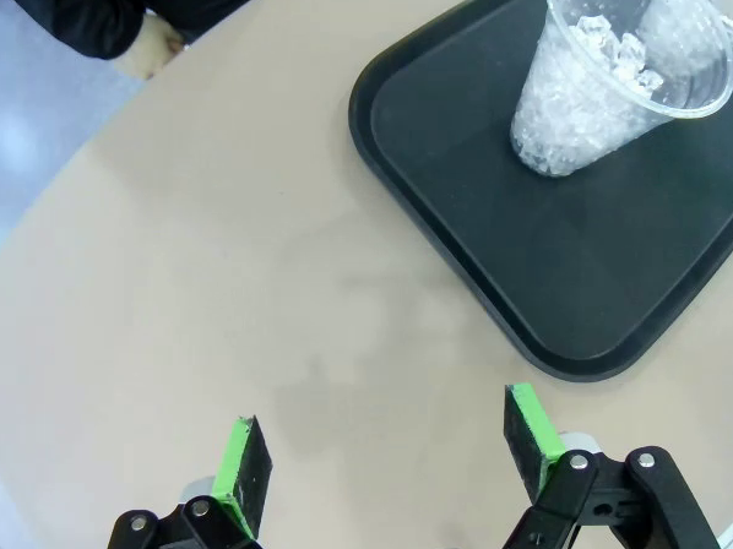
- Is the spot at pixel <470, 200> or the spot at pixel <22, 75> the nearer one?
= spot at pixel <470, 200>
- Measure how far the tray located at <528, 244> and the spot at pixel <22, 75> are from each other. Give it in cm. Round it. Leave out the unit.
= 217
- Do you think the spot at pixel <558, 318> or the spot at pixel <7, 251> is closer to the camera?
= spot at pixel <558, 318>
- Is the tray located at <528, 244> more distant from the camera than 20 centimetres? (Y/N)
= Y
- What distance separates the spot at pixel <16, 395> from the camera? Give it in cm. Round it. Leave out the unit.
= 31
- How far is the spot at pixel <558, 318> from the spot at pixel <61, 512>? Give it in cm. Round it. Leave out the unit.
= 45
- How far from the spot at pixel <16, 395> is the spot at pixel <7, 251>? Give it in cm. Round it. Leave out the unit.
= 14
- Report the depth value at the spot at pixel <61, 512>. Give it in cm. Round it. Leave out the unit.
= 30
